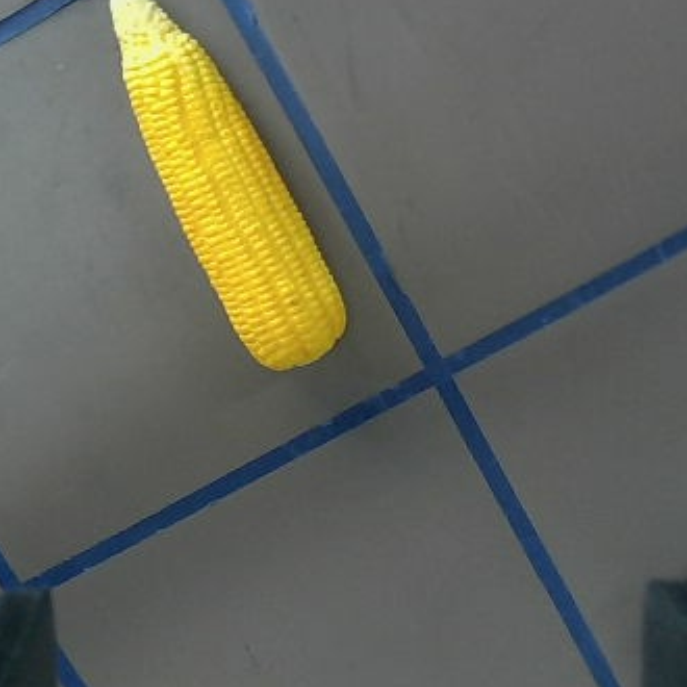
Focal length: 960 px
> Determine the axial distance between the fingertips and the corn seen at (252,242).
258 mm.
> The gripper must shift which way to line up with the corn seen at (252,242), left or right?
Left.
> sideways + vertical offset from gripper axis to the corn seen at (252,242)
18 mm left, 39 mm up.
